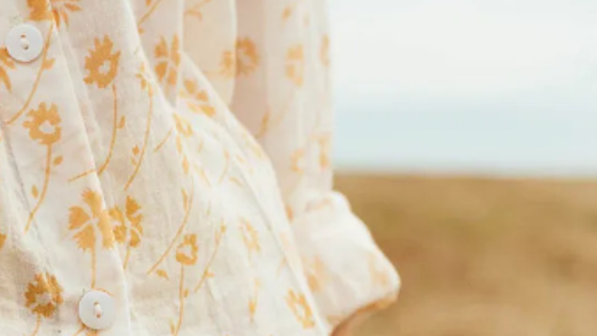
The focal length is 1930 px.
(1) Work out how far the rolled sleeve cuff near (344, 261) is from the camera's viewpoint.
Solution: Approx. 0.665 metres.
